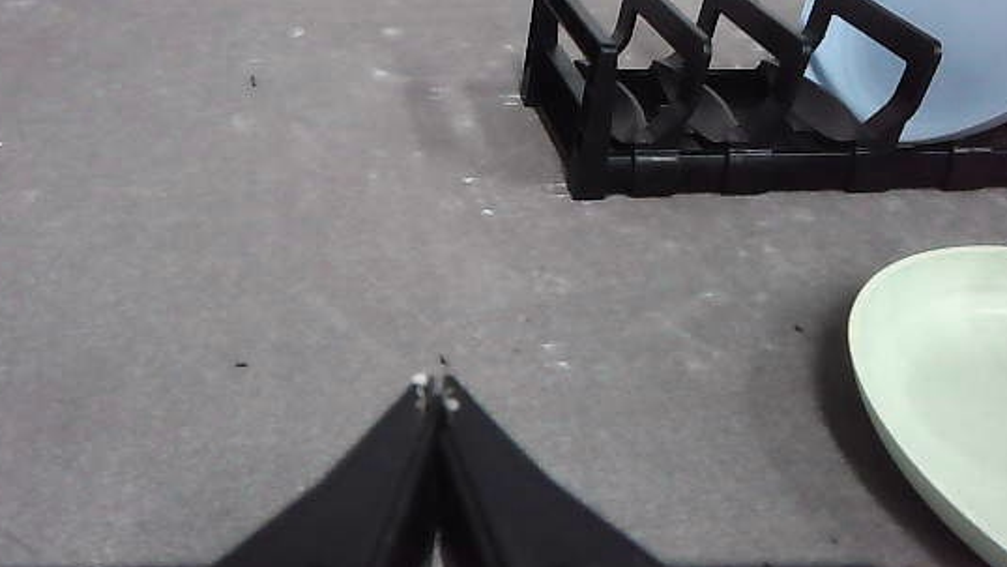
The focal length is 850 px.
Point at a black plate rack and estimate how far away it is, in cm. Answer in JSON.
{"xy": [680, 124], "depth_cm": 41.1}
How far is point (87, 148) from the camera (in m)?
0.419
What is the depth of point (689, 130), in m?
0.437
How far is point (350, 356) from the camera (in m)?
0.312
